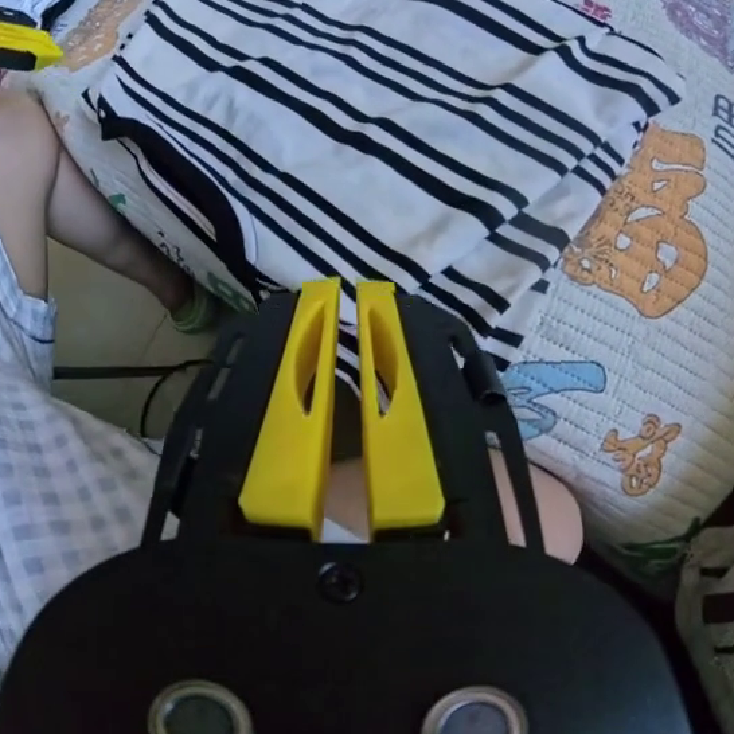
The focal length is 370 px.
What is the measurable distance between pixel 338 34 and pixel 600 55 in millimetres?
244

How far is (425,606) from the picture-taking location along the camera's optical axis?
49mm

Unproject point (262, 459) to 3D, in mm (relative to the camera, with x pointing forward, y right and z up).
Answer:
(71, -20, -18)

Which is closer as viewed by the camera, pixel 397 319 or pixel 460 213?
pixel 397 319

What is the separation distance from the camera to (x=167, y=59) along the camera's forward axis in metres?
0.287

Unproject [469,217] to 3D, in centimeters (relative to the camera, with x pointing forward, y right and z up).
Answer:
(24.1, 7.3, 10.1)

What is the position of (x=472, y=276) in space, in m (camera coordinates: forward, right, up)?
(0.242, 0.071, 0.059)

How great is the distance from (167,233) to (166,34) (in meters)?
0.260

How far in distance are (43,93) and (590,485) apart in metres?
0.774

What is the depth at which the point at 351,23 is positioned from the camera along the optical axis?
25.3 cm

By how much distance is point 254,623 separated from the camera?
46 mm

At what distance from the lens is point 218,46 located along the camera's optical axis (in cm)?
27.6

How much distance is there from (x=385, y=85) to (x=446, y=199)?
0.119 metres

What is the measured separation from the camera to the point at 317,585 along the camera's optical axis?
0.051 metres

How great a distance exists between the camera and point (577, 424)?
232 mm

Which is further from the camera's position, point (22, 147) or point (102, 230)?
point (102, 230)

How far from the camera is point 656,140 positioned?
21.5cm

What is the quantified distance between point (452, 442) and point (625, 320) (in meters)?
0.225

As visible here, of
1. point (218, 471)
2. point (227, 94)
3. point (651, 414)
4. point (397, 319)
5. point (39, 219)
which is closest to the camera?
point (218, 471)

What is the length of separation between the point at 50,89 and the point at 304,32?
1.318ft

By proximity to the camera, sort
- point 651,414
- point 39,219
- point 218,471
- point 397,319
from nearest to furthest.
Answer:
point 218,471, point 397,319, point 651,414, point 39,219

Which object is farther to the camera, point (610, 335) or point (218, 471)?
point (610, 335)

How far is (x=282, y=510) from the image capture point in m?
0.065
